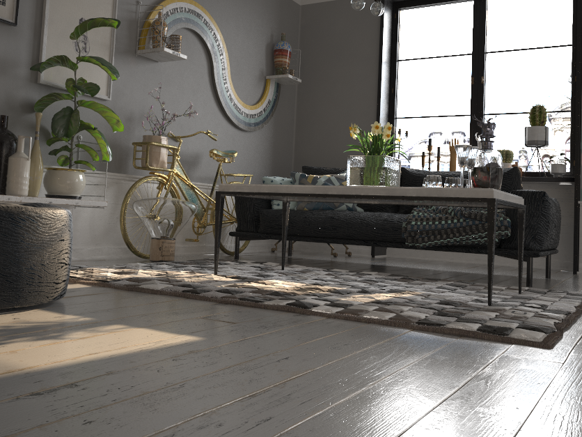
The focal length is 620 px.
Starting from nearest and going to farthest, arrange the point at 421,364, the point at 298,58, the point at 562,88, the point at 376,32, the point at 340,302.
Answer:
the point at 421,364
the point at 340,302
the point at 376,32
the point at 298,58
the point at 562,88

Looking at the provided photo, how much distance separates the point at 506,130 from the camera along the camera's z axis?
35.2m

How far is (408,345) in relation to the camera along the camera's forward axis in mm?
1773

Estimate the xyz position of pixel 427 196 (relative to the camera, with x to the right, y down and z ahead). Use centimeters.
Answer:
(60, -10, 271)

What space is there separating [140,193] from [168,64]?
104 cm

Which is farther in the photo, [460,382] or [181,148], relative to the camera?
[181,148]

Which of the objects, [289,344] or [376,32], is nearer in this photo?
[289,344]

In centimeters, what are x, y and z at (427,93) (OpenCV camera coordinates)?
(846, -774, 3757)

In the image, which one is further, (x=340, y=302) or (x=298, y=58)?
(x=298, y=58)

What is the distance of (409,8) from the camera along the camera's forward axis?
6105 millimetres

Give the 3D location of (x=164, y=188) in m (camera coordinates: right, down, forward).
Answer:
(-0.92, -0.22, 4.46)

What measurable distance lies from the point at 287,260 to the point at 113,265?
5.61 feet

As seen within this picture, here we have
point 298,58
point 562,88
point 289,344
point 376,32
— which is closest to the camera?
point 289,344

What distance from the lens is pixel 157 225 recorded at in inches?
161

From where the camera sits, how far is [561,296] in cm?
311

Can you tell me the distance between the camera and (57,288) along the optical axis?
2.15 metres

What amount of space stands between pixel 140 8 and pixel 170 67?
1.67ft

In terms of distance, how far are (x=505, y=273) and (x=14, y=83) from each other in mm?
3629

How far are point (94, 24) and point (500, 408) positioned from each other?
11.1ft

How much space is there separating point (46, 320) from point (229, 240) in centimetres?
369

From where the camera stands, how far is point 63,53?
387 centimetres

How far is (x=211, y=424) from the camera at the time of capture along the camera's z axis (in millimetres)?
1038

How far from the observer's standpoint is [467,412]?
3.82 feet
